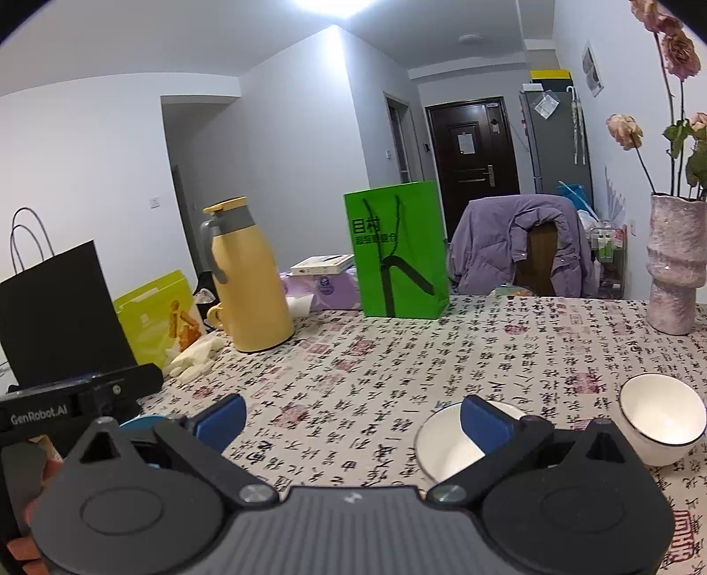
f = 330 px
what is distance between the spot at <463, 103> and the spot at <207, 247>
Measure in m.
Approximately 4.93 meters

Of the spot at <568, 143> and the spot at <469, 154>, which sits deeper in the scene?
The spot at <469, 154>

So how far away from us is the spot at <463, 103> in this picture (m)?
Approximately 3.93 meters

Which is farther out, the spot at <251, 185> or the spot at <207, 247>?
The spot at <251, 185>

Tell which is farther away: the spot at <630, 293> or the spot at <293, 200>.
The spot at <293, 200>

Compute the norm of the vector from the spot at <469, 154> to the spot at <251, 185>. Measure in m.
Approximately 3.17 meters

